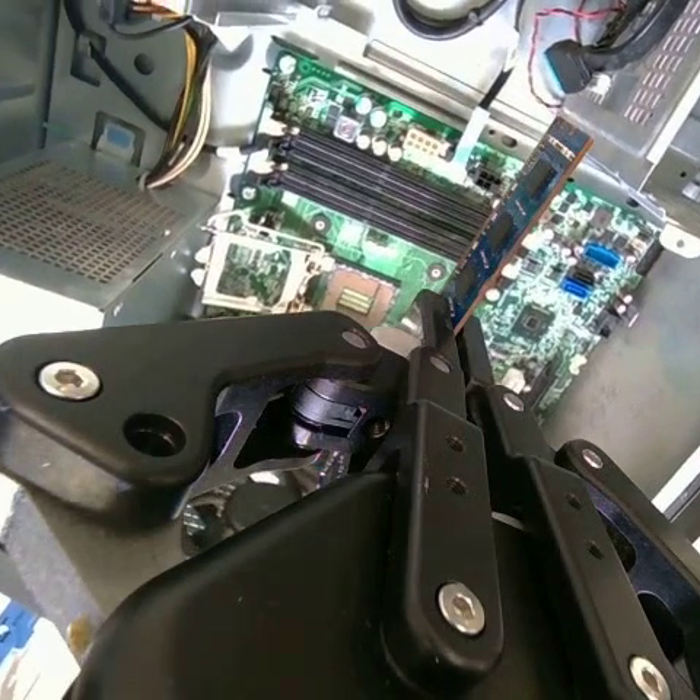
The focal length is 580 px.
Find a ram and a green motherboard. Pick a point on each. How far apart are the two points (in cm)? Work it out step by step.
Ram: pixel (525, 218), depth ≈ 14.8 cm
Green motherboard: pixel (568, 292), depth ≈ 35.6 cm
Gap in the image plane ≈ 6.5 cm
Depth gap = 35.6 − 14.8 = 20.8 cm
Straight-line distance = √(gap in the image plane² + depth gap²) = √(6.5² + 20.8²) = 21.8 cm
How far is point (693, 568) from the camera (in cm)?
9.6
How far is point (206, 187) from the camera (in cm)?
33.6
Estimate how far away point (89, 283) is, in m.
0.219
